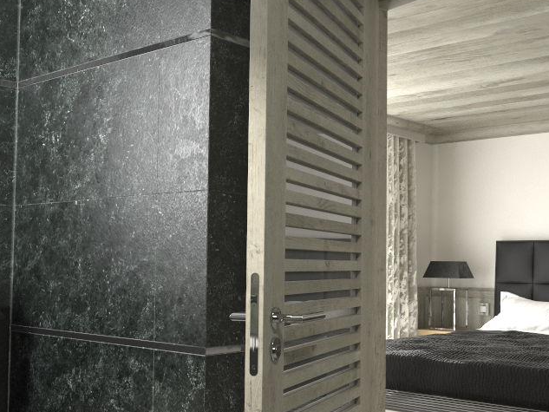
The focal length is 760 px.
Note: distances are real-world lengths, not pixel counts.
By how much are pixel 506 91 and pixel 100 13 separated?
3.86 meters

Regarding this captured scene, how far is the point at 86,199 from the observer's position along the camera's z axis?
321cm

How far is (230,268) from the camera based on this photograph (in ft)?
9.00

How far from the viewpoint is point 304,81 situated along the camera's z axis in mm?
2348

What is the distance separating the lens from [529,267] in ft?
23.6

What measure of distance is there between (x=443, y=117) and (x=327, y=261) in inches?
200

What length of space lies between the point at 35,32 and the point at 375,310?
1996mm

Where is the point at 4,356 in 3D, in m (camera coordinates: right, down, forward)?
(-1.14, 0.64, 3.31)

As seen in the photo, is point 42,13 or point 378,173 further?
point 42,13

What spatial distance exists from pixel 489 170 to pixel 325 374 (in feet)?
18.7

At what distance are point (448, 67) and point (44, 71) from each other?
2.98 m

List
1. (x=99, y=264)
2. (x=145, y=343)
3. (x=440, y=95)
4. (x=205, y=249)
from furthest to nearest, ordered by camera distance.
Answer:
1. (x=440, y=95)
2. (x=99, y=264)
3. (x=145, y=343)
4. (x=205, y=249)

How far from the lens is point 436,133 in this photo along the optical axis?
8.05 meters

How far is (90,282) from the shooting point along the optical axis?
315 centimetres

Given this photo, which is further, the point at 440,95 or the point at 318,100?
the point at 440,95

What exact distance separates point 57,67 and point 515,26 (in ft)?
8.58

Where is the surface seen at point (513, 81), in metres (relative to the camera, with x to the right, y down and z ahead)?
(1.84, -0.96, 5.74)

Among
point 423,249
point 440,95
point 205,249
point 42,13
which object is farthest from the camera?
point 423,249

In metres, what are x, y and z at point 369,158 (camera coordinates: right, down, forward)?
(0.37, -0.18, 2.90)

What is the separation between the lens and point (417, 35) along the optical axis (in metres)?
4.68

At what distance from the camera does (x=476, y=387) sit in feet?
14.8

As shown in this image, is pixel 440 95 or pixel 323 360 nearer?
pixel 323 360

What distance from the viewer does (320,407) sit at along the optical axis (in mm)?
2367
